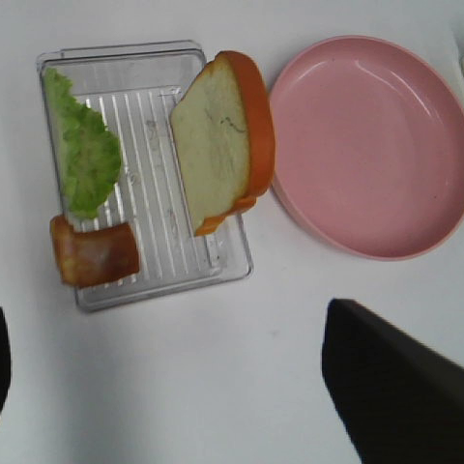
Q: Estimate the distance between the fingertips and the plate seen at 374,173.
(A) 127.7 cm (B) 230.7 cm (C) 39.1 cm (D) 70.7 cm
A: (C) 39.1 cm
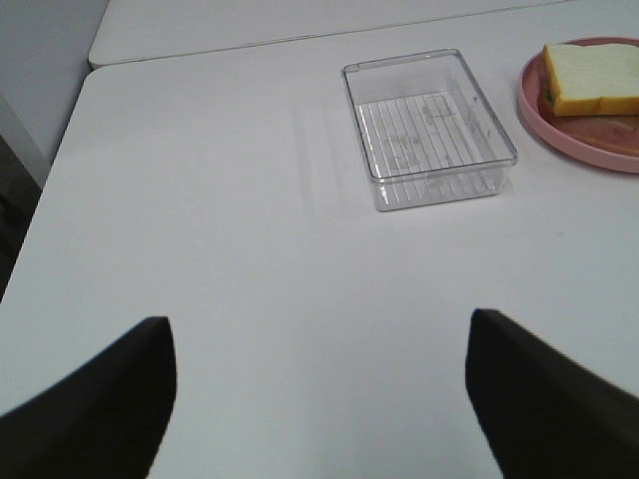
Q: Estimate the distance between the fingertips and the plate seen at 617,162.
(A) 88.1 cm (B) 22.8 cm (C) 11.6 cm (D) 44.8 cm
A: (D) 44.8 cm
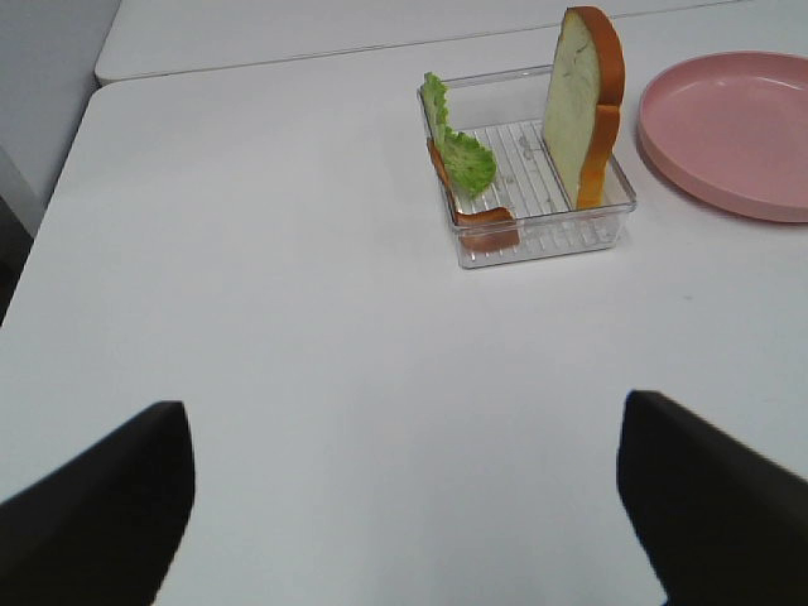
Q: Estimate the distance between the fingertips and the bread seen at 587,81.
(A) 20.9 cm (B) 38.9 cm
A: (B) 38.9 cm
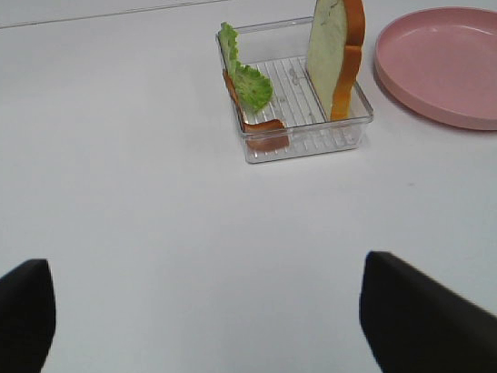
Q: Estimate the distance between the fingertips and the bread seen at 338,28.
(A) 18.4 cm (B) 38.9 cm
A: (B) 38.9 cm
